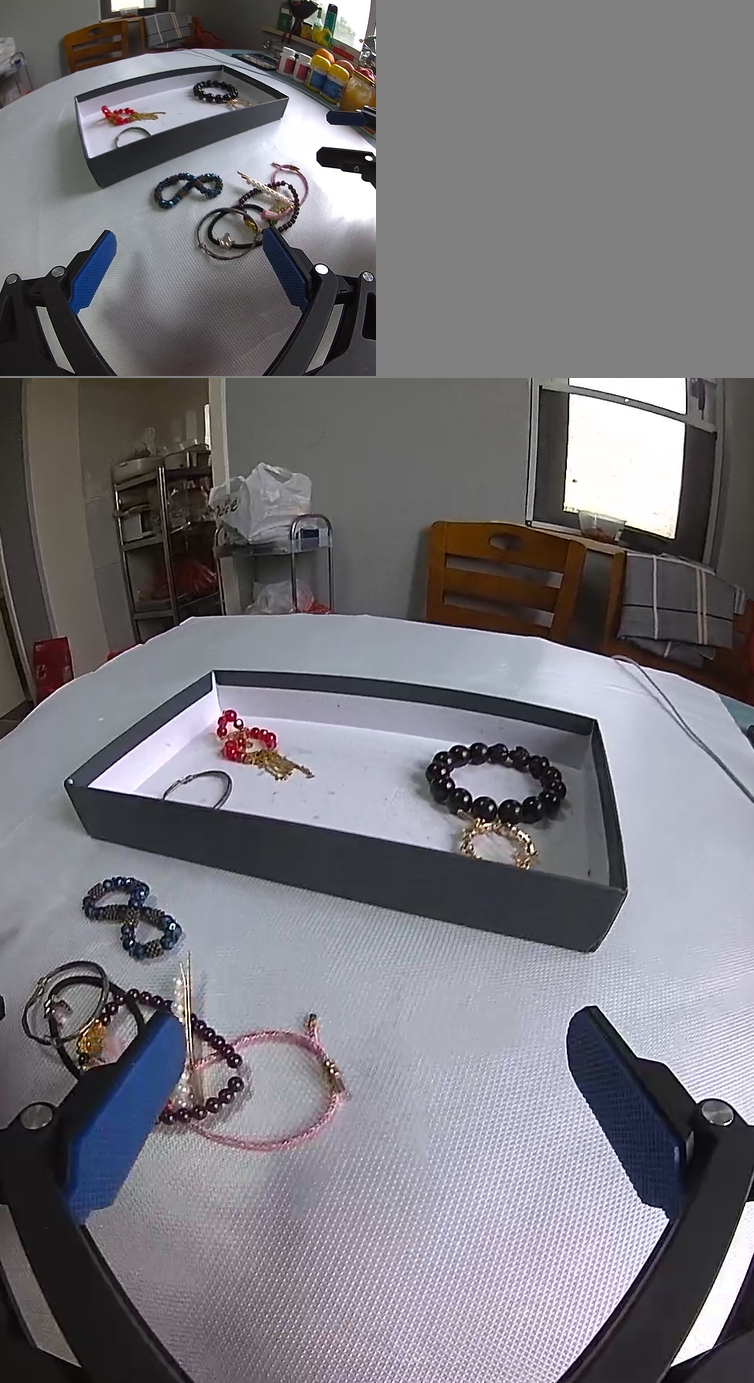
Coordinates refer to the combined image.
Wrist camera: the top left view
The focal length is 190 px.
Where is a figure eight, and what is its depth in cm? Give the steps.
Pixel: (189, 187)
Edges: (153, 196), (222, 179)
Apparent size = sqrt((222 - 153)**2 + (196 - 179)**2) = 71 px
True size ~ 6.7 cm
Distance = focal length * true size / apparent size = 190 * 6.7 / 71 = 17.9 cm
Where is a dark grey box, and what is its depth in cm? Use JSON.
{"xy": [190, 135], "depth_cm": 19.5}
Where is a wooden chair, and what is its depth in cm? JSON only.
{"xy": [98, 47], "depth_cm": 86.4}
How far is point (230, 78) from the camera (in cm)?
34.2
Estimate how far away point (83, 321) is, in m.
0.095
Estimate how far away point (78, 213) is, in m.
0.156
